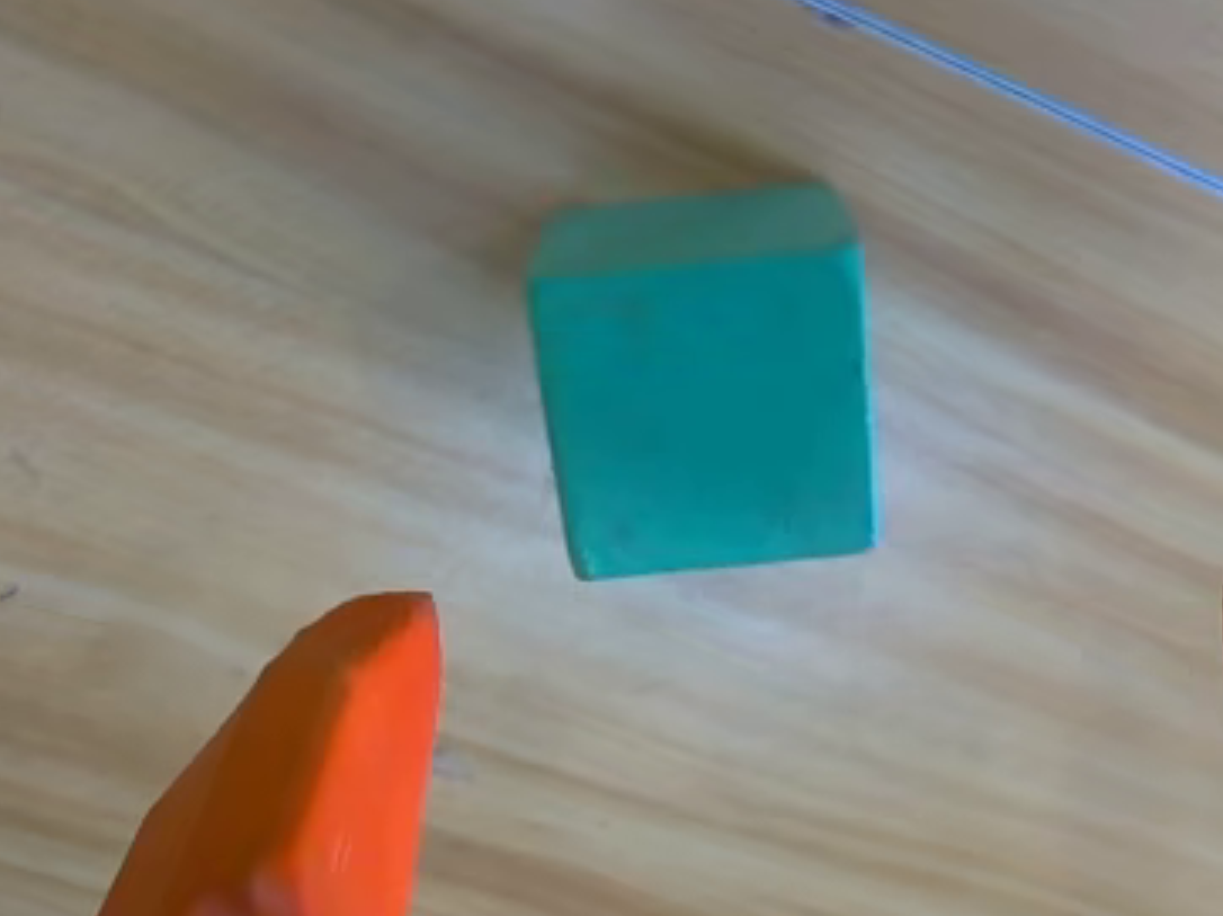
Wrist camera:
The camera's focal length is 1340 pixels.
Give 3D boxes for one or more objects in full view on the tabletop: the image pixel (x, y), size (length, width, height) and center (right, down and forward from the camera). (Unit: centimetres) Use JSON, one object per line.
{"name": "green cube", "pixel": [704, 359], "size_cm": [4.1, 3.9, 4.1], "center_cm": [1.3, -1.3, 18.1]}

